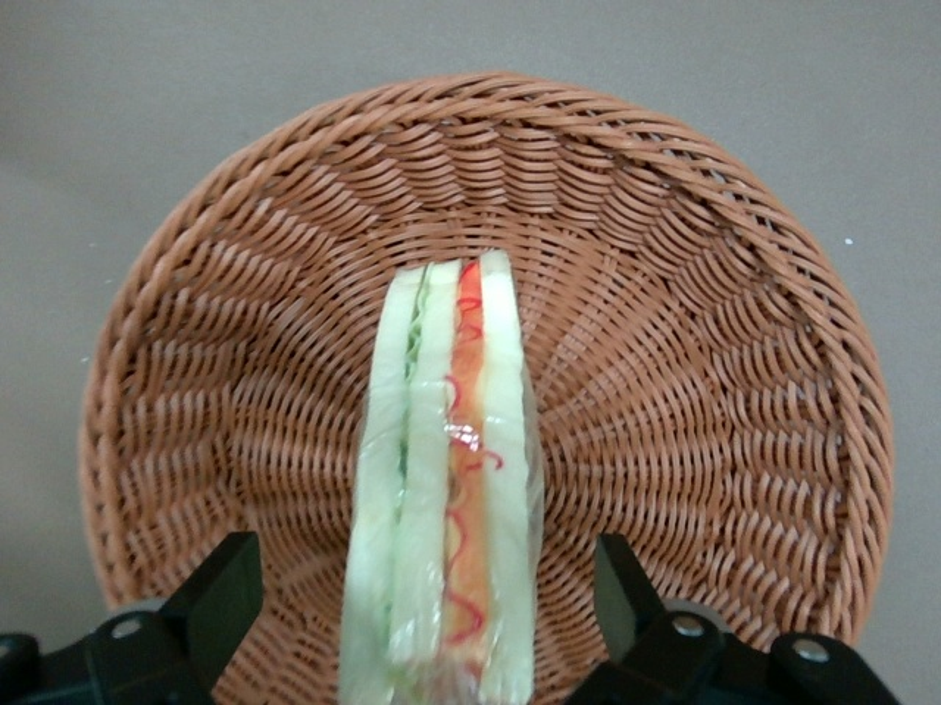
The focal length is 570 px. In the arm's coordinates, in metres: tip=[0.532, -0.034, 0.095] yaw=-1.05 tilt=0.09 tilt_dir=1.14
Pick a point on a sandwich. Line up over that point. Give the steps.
Sandwich: pixel (446, 500)
Going straight down, the gripper lands at: (432, 542)
Gap right in the image ~ 0.005 m
Gap up in the image ~ 0.015 m
Image right, in the arm's axes = (cos(yaw), sin(yaw)) = (cos(-1.05), sin(-1.05)) = (0.498, -0.867)
Image up, in the arm's axes = (-sin(yaw), cos(yaw)) = (0.867, 0.498)
Move = gap right * image right + gap up * image up = 0.005 * (0.498, -0.867) + 0.015 * (0.867, 0.498) = (0.015, 0.003) m
Goal = tip + move = (0.532, -0.034) + (0.015, 0.003) = (0.547, -0.031) m
Distance to move = sqrt(0.015**2 + 0.003**2) = 0.015 m
Lined up already (within 0.02 m)? 0.015 < 0.02, so yes
